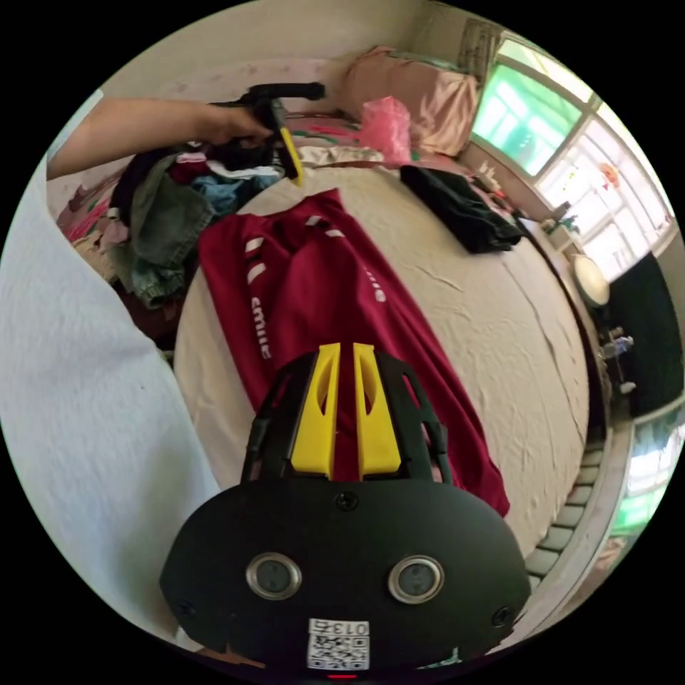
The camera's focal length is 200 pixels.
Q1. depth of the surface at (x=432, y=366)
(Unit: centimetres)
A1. 25 centimetres

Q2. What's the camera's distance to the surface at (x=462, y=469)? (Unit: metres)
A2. 0.22 metres

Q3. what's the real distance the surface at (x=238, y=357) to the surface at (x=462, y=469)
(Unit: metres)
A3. 0.33 metres

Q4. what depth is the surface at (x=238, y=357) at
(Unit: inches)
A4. 9 inches

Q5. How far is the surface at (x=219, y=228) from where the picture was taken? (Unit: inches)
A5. 10 inches

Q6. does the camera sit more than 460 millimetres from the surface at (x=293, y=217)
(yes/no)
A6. No

